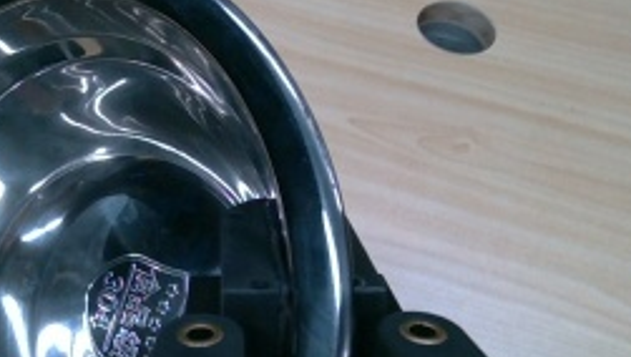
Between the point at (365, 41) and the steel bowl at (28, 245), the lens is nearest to the steel bowl at (28, 245).
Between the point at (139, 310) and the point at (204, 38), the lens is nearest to the point at (204, 38).
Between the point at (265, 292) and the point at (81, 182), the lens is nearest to the point at (265, 292).
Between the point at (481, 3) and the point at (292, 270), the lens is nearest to the point at (292, 270).
